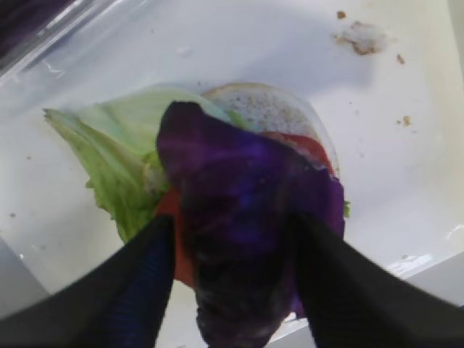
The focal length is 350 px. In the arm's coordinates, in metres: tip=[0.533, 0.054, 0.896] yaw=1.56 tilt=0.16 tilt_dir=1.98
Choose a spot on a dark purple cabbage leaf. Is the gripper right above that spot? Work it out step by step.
Dark purple cabbage leaf: at (241, 181)
Where the gripper would land: (235, 239)
Offset right in the image ≈ 0.000 m
Offset up in the image ≈ 0.025 m
Image right, in the arm's axes = (cos(yaw), sin(yaw)) = (cos(1.56), sin(1.56)) = (0.011, 1.000)
Image up, in the arm's axes = (-sin(yaw), cos(yaw)) = (-1.000, 0.011)
Move = offset right * image right + offset up * image up = 0.000 * (0.011, 1.000) + 0.025 * (-1.000, 0.011) = (-0.025, 0.000) m
Goal = tip + move = (0.533, 0.054) + (-0.025, 0.000) = (0.508, 0.054) m
Length of the move = sqrt((-0.025)^2 + 0.000^2) = 0.025 m
Lined up (within 0.02 m)? 0.025 >= 0.02, so no
